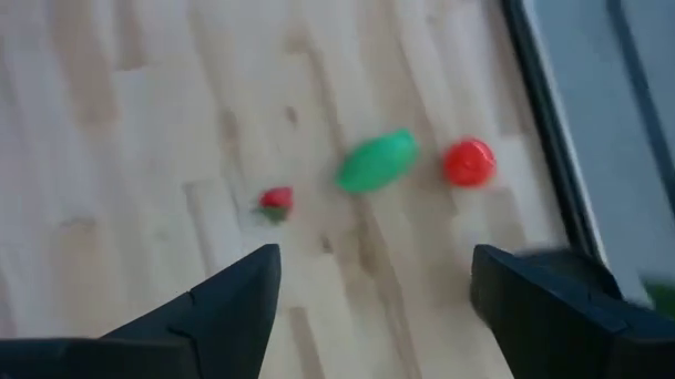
Suppose the red ball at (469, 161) and the small red strawberry at (277, 197) trade spots. Would the red ball then be the one farther left in the image? yes
If the gripper pulled the red ball sideways toward itself, which way would the red ball slide, left or right, from the camera's view? left
Which side of the small red strawberry at (277, 197) is its near side to the gripper, right or left, as the camera sees it? right
